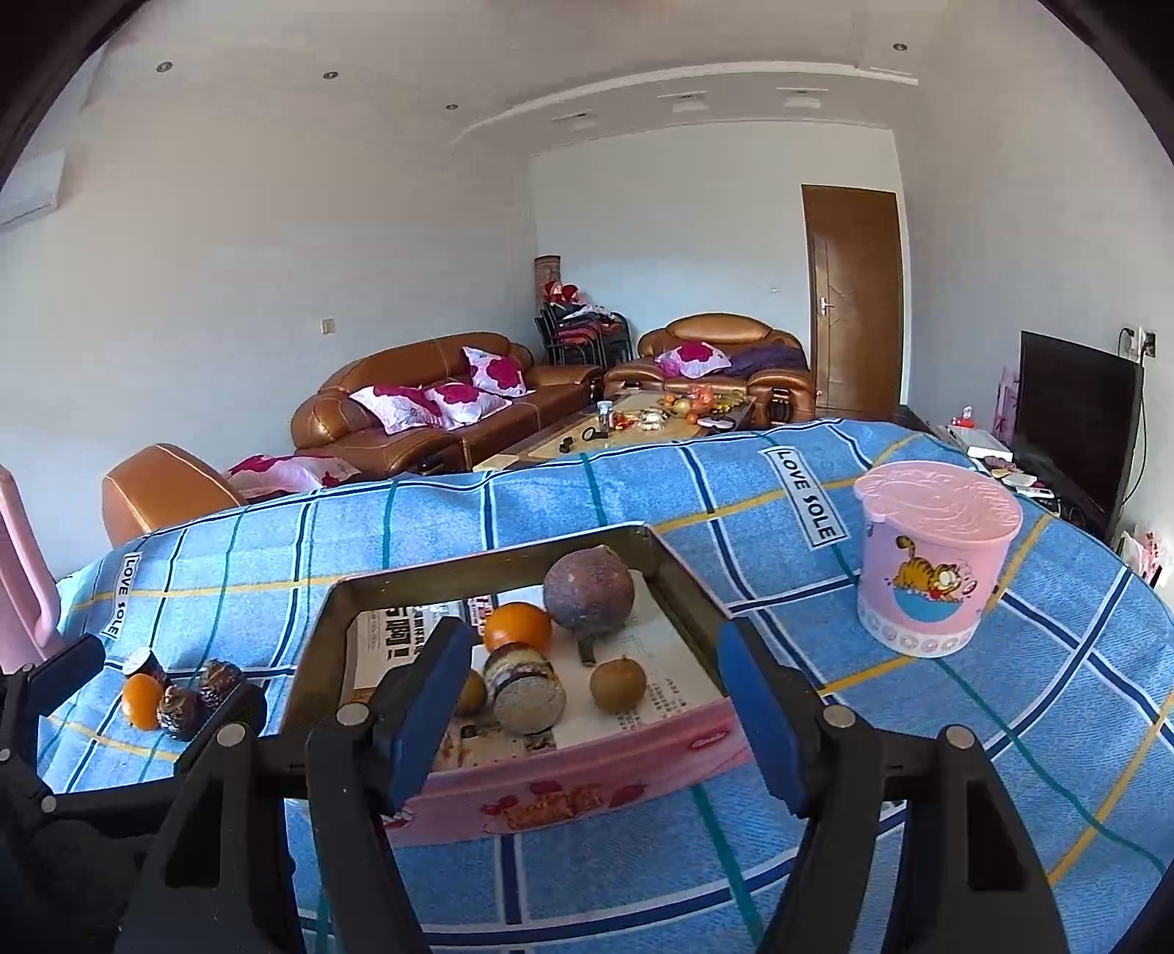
The distance separating the dark brown round fruit seen at (588, 591) and the blue checked cloth seen at (711, 839) is roughly 13.3 centimetres.
Of the pink tin seen at (939, 525) and the blue checked cloth, the shallower in depth is the blue checked cloth.
To fit around the dark brown round fruit seen at (588, 591), the fingers should spread 4.7 centimetres.
